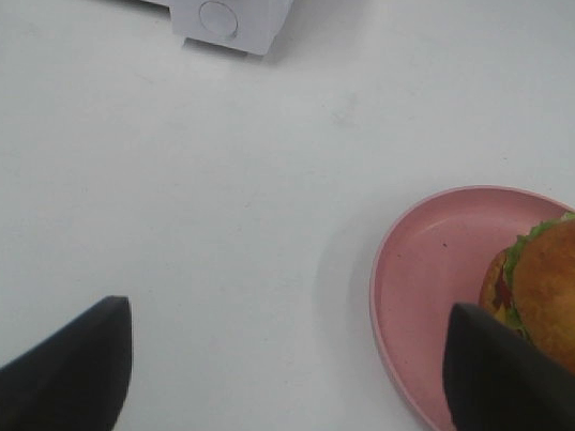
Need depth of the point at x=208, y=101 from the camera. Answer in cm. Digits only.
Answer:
47.8
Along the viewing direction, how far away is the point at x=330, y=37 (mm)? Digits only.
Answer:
533
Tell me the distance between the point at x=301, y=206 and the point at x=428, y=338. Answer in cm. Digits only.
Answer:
13.6
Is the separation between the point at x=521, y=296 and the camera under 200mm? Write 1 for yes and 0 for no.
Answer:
0
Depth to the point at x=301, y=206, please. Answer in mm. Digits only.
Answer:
422
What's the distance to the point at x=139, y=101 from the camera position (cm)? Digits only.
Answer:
47.4
